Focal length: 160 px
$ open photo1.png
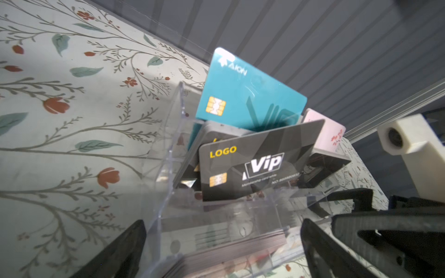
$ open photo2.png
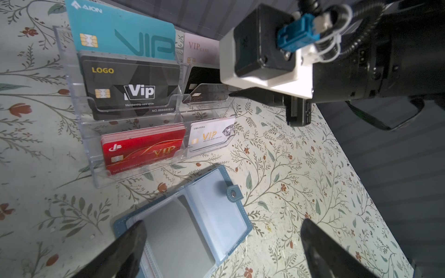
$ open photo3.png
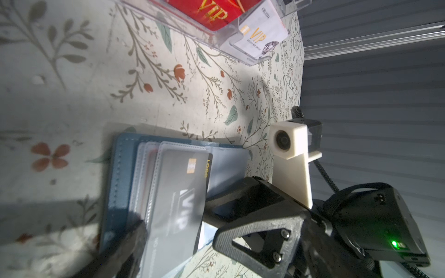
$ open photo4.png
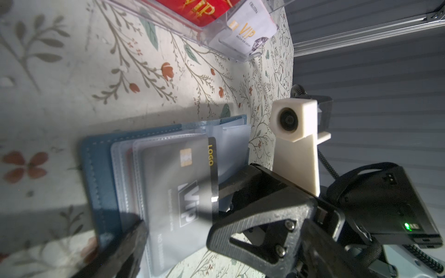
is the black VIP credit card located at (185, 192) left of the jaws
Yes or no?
Yes
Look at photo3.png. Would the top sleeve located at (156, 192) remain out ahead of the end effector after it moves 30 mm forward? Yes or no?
No
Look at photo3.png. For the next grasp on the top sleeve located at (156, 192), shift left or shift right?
Left
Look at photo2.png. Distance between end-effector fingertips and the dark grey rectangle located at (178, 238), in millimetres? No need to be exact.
111 mm
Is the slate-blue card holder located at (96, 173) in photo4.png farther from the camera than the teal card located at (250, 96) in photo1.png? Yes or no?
No
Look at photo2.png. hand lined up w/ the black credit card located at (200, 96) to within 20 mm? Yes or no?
No
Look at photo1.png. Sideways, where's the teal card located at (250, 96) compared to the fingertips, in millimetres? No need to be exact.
Right: 20 mm
